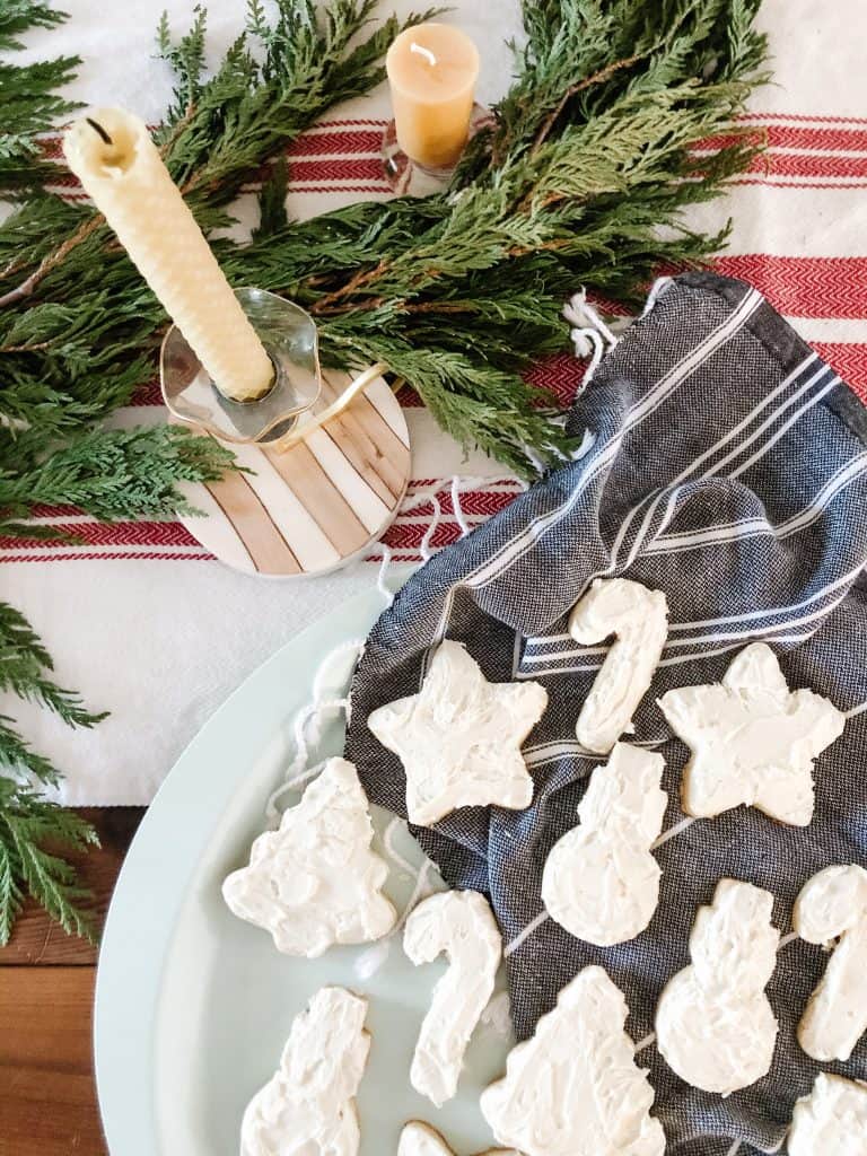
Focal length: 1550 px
**Sanity check: how long is the wood grain coaster at [311, 491] really?**
0.101 m

**what length is the frosted cookie at [724, 995]**
0.083 m

**How wide do my fingers need to spread to hold the star-shaped cookie at [752, 739]?**
0.069 m

**narrower than 0.04 m, the glass candle holder at [263, 410]?**
no

